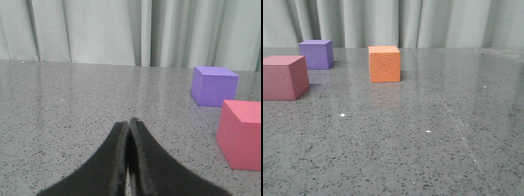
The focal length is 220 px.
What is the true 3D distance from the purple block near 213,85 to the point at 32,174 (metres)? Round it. 0.31 meters.
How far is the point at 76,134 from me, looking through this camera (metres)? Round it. 0.30 meters.
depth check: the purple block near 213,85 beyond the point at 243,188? Yes.
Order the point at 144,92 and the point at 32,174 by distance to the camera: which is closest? The point at 32,174.
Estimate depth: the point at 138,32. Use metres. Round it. 0.64 meters.
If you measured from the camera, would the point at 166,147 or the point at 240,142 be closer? The point at 240,142.
